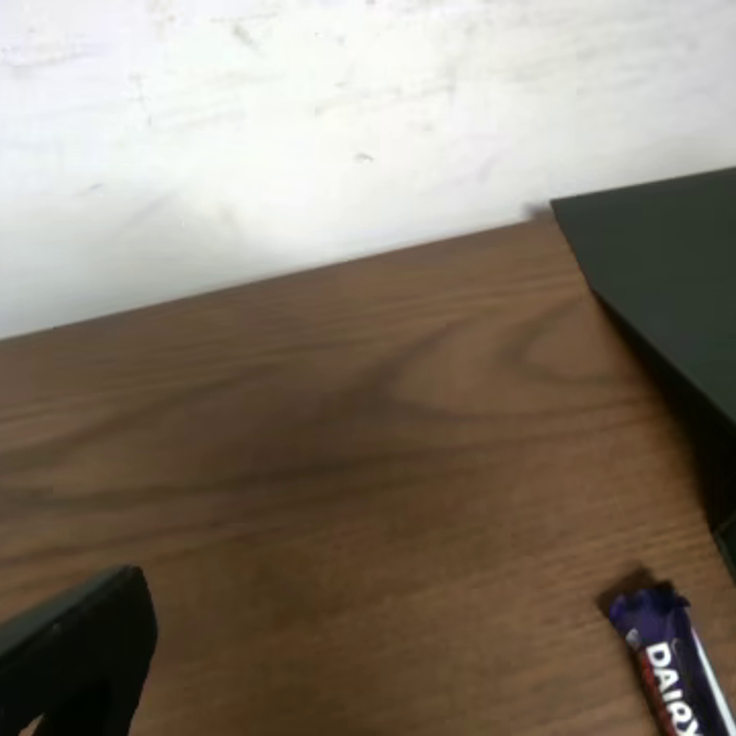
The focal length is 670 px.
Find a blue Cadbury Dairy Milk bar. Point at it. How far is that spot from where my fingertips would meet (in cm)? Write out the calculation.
Where the fingertips would meet: pixel (445, 604), depth ≈ 9.5 cm
Blue Cadbury Dairy Milk bar: pixel (647, 612), depth ≈ 29.7 cm
Ahead = object depth - fingertip depth = 29.7 - 9.5 = 20.2 cm
Right of the fingertips ≈ 8.9 cm
Down from the fingertips ≈ 7.6 cm
Total distance = √(ahead² + right² + down²) = √(20.2² + 8.9² + 7.6²) = 23.3 cm
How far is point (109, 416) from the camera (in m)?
0.365
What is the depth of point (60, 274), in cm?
40.2
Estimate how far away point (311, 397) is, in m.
0.374
